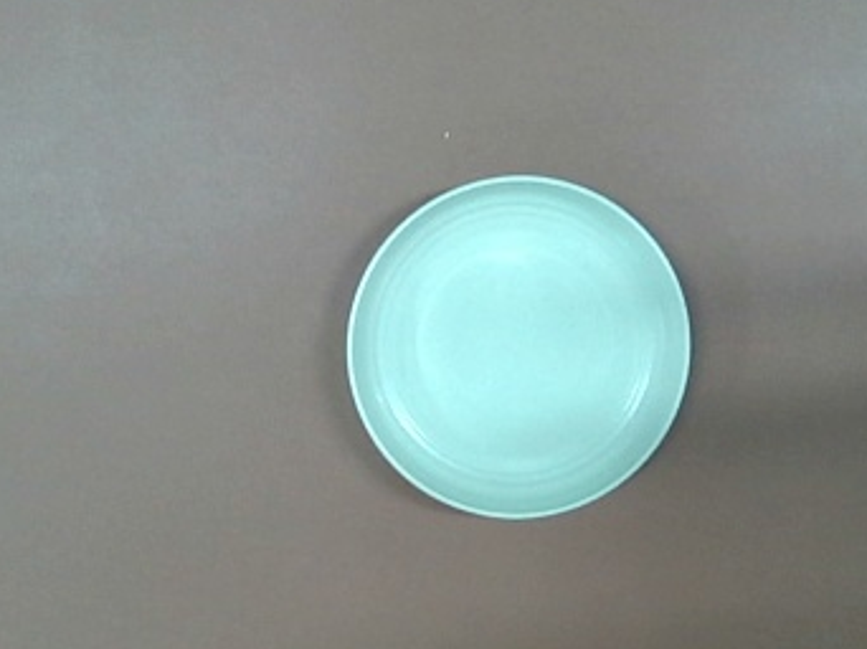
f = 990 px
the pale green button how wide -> 180 mm
